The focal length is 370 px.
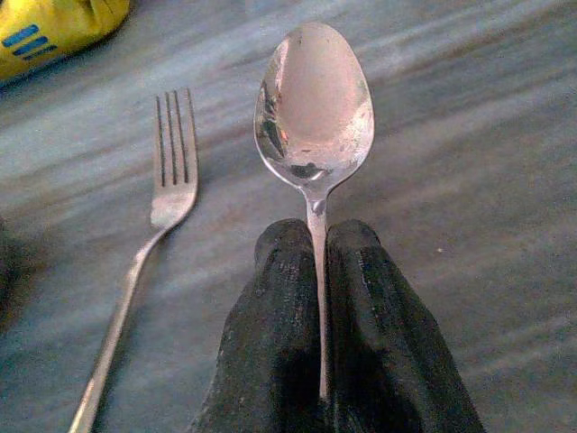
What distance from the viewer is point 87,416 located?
0.109m

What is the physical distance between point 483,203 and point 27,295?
178 mm

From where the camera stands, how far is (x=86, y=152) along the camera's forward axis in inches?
8.33

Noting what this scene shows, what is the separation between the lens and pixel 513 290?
92 millimetres

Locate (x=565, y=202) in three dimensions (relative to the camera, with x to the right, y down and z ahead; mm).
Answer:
(78, -3, 101)

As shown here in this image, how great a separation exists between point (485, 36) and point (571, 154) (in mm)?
74

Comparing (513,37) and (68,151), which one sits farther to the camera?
(68,151)

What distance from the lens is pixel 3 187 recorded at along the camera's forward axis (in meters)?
0.220

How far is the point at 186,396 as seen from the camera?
104mm

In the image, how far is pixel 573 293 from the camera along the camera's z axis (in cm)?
8.7

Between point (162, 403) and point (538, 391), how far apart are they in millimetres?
96

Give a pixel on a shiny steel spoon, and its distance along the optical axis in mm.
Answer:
(314,107), 122 mm

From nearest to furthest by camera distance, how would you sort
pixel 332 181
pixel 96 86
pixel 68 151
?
pixel 332 181, pixel 68 151, pixel 96 86

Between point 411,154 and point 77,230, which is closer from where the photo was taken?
point 411,154

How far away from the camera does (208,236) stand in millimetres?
139

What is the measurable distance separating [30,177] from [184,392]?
18.1cm

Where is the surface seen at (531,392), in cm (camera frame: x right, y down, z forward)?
(5.3, 3.9, 7.9)

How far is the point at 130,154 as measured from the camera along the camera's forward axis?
0.631ft
